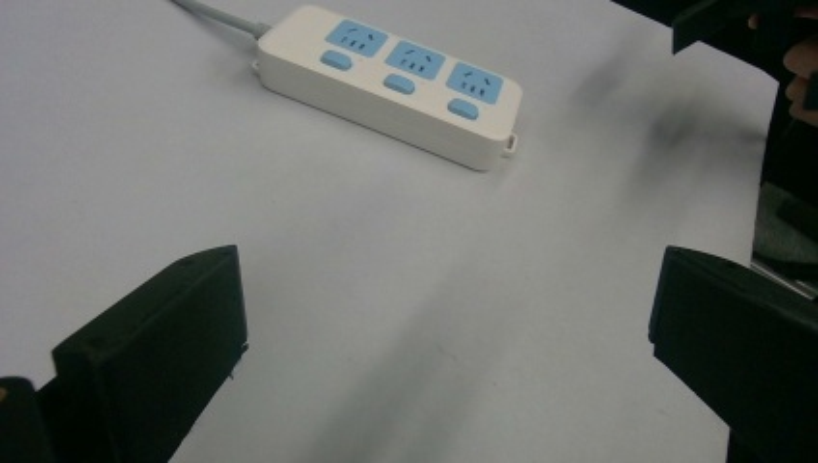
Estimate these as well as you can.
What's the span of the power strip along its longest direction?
Around 6.6 inches long.
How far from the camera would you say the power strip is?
That's 10.0 inches.
